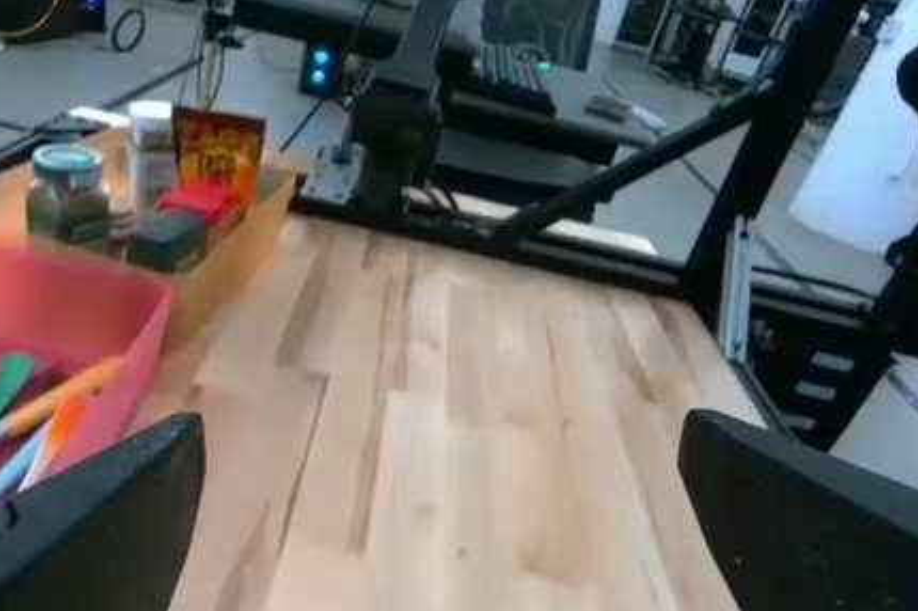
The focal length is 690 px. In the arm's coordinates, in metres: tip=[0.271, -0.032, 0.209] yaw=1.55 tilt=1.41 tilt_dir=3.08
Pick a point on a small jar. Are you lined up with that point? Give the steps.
Small jar: at (65, 197)
Going straight down, the gripper lands: below the image
Error right in the image ≈ -0.202 m
Error up in the image ≈ 0.359 m
Image right, in the arm's axes = (cos(yaw), sin(yaw)) = (cos(1.55), sin(1.55)) = (0.021, 1.000)
Image up, in the arm's axes = (-sin(yaw), cos(yaw)) = (-1.000, 0.021)
Move = error right × image right + error up × image up = -0.202 × (0.021, 1.000) + 0.359 × (-1.000, 0.021) = (-0.363, -0.194) m
Target = tip + move = (0.271, -0.032) + (-0.363, -0.194) = (-0.092, -0.226) m
Length of the move = √((-0.363)² + (-0.194)²) = 0.412 m
Lined up (within 0.02 m)? 0.412 ≥ 0.02, so no
